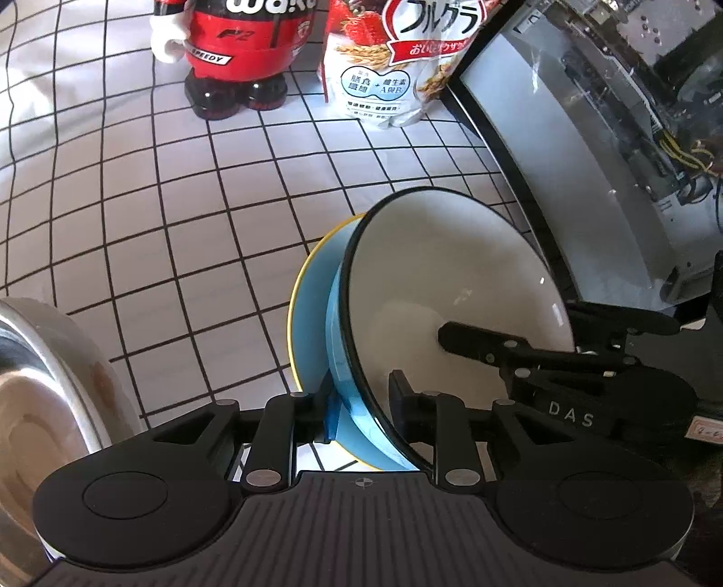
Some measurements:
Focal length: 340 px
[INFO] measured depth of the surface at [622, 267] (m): 0.25
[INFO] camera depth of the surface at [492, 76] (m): 0.30
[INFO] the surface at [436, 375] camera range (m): 0.17
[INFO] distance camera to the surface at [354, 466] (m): 0.21
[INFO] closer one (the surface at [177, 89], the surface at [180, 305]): surface at [180, 305]
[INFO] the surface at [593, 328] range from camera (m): 0.17
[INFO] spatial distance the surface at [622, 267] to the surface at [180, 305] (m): 0.36
